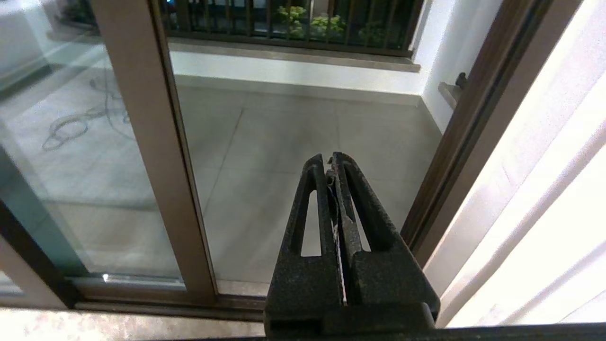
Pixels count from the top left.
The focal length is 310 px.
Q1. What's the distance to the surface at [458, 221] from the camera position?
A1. 678 mm.

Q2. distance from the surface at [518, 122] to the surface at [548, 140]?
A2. 55 mm.

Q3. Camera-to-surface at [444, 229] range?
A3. 717 mm.

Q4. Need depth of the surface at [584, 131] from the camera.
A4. 383 mm.

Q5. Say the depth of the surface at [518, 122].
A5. 473 mm.

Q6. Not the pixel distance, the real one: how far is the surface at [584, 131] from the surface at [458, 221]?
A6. 336 mm.

